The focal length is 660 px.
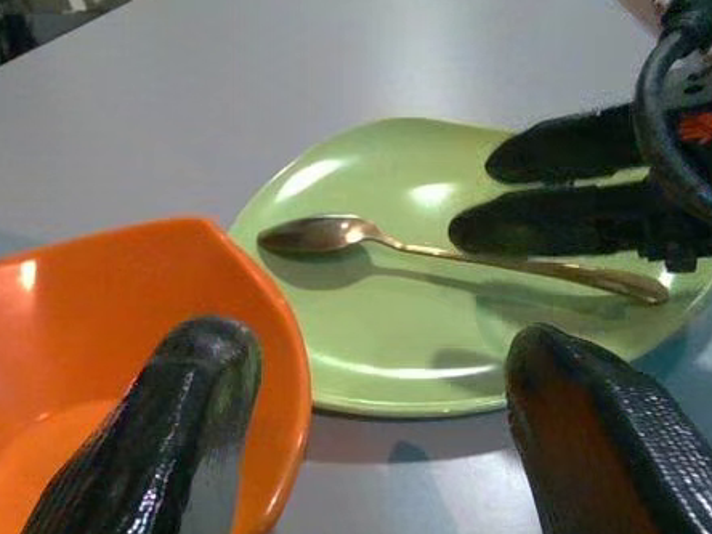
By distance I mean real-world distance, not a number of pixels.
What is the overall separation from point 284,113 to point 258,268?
256 mm

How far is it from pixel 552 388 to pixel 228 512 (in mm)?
46

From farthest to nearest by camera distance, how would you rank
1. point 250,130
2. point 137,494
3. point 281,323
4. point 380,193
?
point 250,130
point 380,193
point 281,323
point 137,494

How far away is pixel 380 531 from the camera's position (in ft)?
0.665

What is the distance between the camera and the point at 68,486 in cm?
6.4

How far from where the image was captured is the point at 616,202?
21.3 centimetres

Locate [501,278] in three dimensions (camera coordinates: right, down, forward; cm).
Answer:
(6.1, 0.5, 28.3)

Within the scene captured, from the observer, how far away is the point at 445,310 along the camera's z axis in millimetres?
273

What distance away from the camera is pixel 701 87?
18.7cm

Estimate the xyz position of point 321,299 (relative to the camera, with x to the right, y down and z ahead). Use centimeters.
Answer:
(-1.6, 1.4, 28.9)

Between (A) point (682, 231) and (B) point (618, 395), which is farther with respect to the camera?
(A) point (682, 231)

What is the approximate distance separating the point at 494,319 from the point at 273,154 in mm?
203

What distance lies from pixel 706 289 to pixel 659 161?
13.5 cm

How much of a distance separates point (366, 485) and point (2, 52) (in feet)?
3.076

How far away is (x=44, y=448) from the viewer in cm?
23.6

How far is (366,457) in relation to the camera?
0.738 feet

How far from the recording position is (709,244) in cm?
20.3

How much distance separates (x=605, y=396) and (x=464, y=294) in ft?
0.679

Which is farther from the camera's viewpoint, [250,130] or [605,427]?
[250,130]

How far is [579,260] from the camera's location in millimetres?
273

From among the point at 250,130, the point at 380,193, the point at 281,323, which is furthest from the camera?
the point at 250,130

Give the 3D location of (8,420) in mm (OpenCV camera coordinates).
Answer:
(-134, 59, 243)
